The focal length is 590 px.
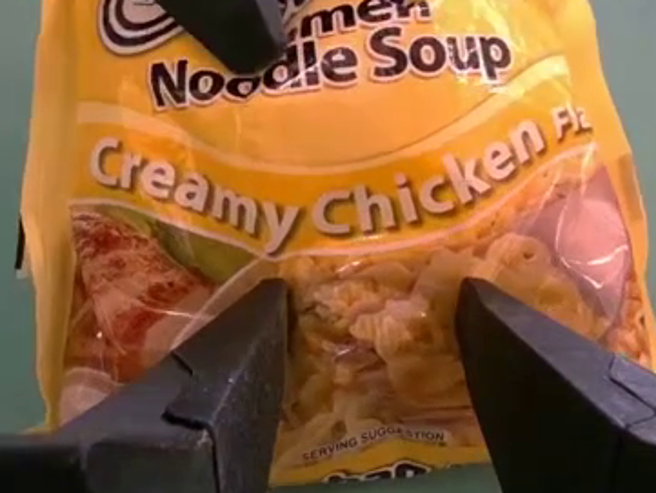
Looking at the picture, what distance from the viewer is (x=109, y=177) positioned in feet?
0.354

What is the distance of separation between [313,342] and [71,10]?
7.9cm

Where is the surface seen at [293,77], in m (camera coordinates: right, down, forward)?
(-0.006, -0.030, 0.103)

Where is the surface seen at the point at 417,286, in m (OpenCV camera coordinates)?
(0.016, 0.007, 0.105)

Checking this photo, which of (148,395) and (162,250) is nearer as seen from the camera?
(148,395)

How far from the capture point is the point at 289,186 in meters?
0.103

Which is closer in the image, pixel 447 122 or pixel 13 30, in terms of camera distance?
pixel 447 122

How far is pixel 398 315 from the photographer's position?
0.104 meters

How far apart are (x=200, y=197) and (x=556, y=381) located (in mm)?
66

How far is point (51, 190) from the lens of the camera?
0.364 ft

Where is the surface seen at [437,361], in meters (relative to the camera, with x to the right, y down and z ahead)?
(0.020, 0.020, 0.106)

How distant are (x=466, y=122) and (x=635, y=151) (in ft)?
0.224

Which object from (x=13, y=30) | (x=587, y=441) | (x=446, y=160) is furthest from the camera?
(x=13, y=30)

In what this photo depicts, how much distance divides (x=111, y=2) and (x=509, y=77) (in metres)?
0.076

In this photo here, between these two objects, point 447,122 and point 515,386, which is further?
point 447,122

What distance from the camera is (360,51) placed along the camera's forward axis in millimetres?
104

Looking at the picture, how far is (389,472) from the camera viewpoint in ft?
0.369

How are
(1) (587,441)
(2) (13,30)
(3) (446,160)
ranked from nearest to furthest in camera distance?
1. (1) (587,441)
2. (3) (446,160)
3. (2) (13,30)

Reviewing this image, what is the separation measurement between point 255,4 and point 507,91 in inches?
1.86

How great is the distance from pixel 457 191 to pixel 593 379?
43mm

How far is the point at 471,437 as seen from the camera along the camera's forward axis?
110 mm

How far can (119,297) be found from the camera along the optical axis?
0.107 m

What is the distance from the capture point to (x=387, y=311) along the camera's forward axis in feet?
0.341
